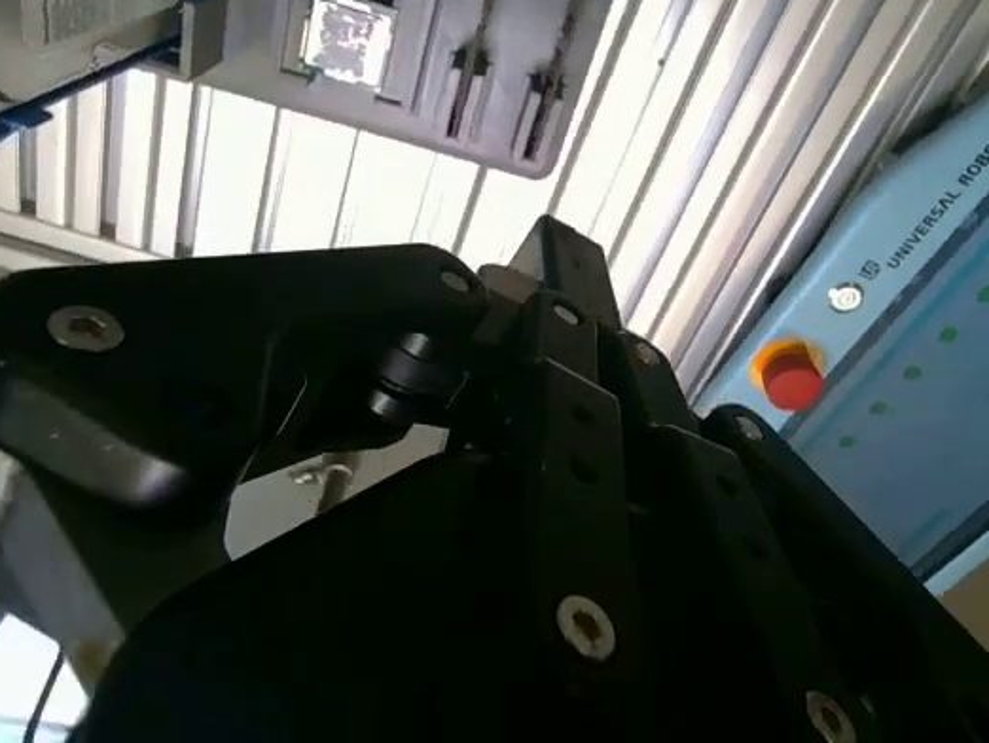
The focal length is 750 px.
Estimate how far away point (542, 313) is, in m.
0.115
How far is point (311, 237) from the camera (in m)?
0.395
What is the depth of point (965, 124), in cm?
32.6
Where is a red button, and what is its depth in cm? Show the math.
Location: (792, 381)
Opposite edges: (775, 356), (807, 406)
Span in the image = sqrt((807 - 775)**2 + (406 - 356)**2) = 59 px
Physical span ~ 3.0 cm
Distance = focal length * physical span / span in the image = 750 * 3.0 / 59 = 38.1 cm
